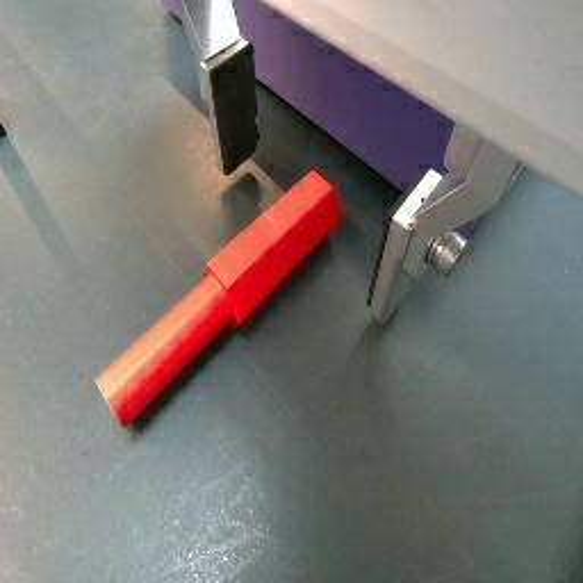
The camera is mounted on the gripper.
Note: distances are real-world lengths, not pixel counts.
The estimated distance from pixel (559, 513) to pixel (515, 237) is 3 in.
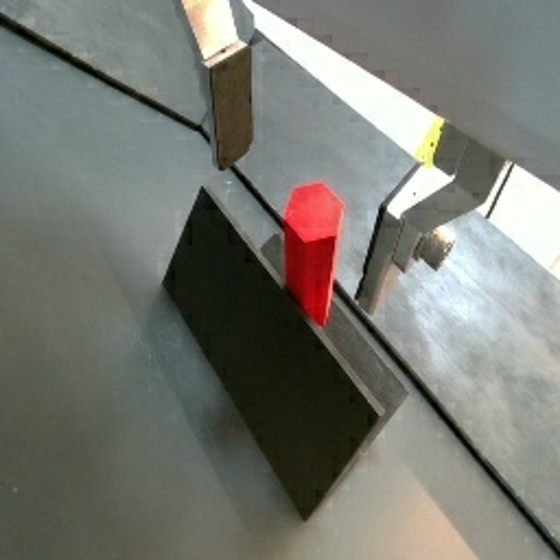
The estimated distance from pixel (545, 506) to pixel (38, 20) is 22 in.
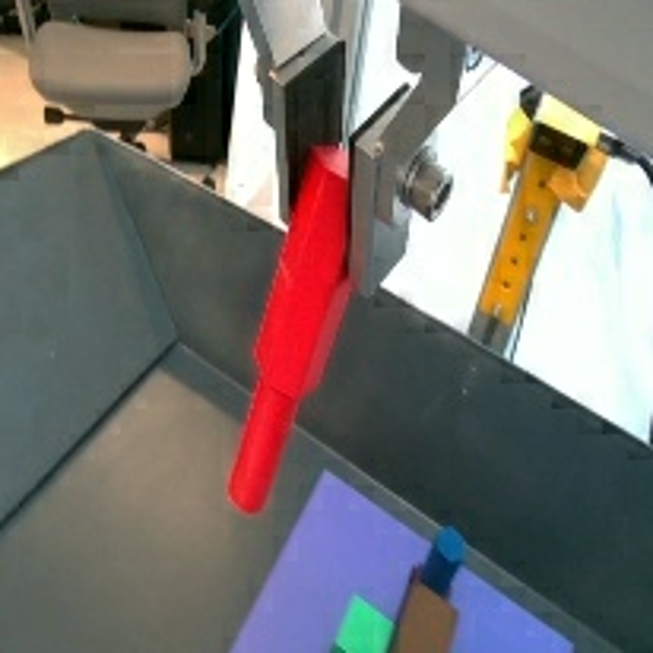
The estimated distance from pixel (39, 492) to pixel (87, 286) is 7 in.
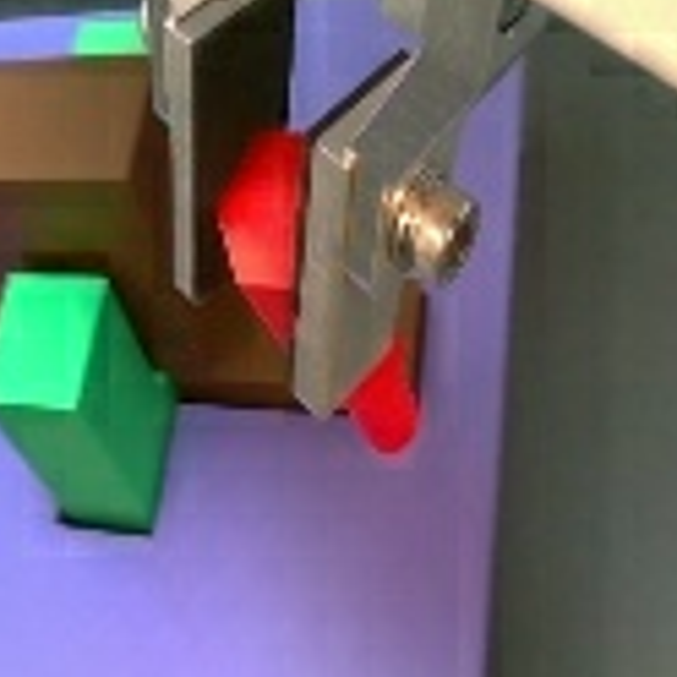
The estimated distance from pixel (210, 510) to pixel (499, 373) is 4 in.
